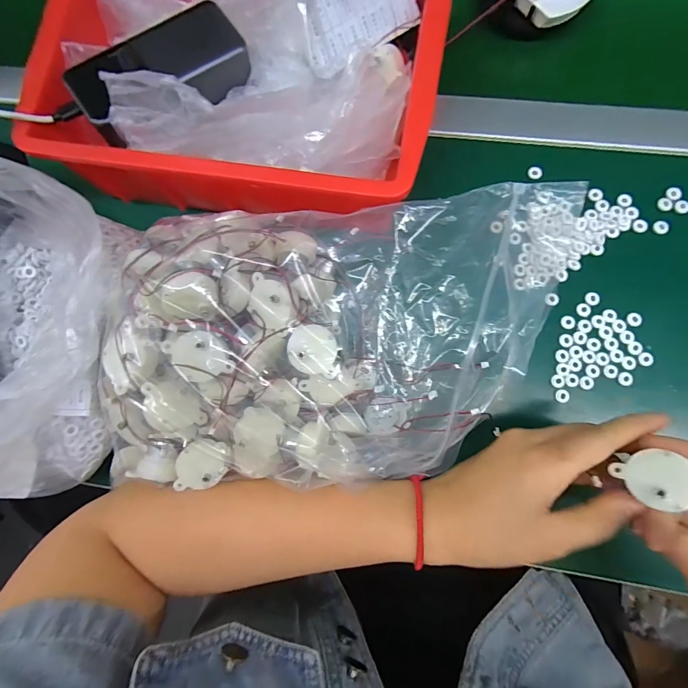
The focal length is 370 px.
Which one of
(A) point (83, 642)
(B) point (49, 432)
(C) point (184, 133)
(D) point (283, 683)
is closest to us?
(A) point (83, 642)

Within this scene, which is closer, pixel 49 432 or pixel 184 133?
pixel 184 133

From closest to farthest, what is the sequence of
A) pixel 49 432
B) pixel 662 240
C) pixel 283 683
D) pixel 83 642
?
pixel 83 642
pixel 283 683
pixel 49 432
pixel 662 240

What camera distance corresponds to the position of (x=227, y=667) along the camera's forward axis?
0.693ft

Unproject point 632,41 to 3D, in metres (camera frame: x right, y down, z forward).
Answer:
(0.586, -0.616, 0.749)

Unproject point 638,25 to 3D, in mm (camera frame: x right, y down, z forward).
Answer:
(584, -630, 730)

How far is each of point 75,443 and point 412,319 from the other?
0.868 feet

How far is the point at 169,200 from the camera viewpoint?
326mm

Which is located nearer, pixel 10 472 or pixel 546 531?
pixel 546 531

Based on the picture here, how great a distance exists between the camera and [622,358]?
29.3 centimetres

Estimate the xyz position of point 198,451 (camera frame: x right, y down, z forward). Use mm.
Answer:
(-99, 73, 250)

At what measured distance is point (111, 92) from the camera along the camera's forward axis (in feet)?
0.774

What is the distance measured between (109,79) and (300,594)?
40.3 cm

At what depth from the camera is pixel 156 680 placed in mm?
189

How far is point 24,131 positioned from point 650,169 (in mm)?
490

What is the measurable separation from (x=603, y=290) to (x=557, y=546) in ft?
0.671

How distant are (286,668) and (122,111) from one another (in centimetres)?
36.9

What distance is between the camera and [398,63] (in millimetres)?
286

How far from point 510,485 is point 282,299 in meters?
0.176

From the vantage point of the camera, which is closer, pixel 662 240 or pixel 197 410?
pixel 197 410

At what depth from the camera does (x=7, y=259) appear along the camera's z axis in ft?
0.946

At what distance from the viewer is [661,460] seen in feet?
0.657

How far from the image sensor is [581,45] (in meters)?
0.791
